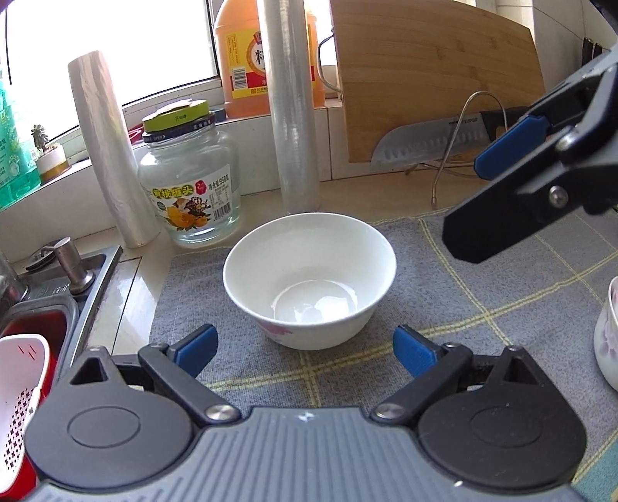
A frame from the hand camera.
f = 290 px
**In this picture, how far from the camera is the spot at (377, 327)?
Options: 9 cm | 42 cm | 20 cm | 4 cm**
20 cm

**Looking at this photo, is the spot at (409, 390) or the spot at (356, 251) farther from where the picture was taken?
Options: the spot at (409, 390) | the spot at (356, 251)**
the spot at (356, 251)

**camera distance: the spot at (396, 180) less than the spot at (427, 72)?
Options: No | Yes**
No

**Checking: how far is the spot at (377, 327) from the spot at (409, 390)?
Options: 8 cm | 22 cm | 13 cm | 5 cm**
13 cm

